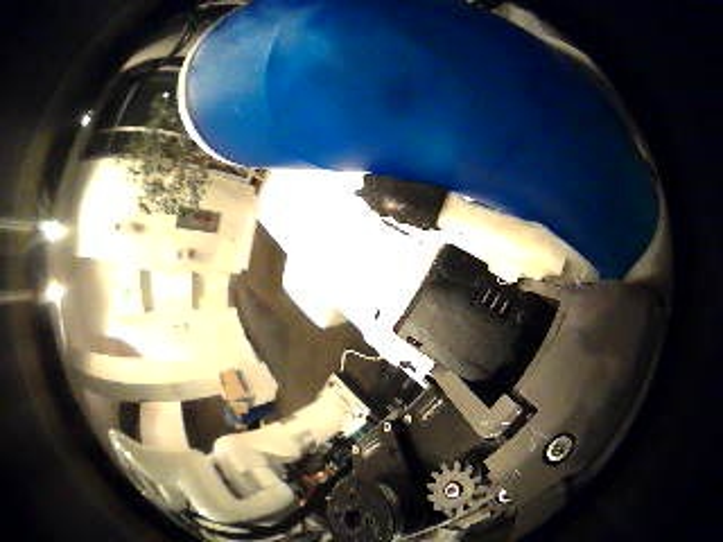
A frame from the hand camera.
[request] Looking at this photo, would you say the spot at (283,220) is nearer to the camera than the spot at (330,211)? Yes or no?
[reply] no
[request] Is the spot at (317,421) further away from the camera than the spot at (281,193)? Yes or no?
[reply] no
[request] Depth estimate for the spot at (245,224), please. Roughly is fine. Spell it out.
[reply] two thousand six hundred twenty-one millimetres
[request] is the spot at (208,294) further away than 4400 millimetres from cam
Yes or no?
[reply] no
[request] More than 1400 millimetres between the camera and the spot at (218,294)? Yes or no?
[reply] yes
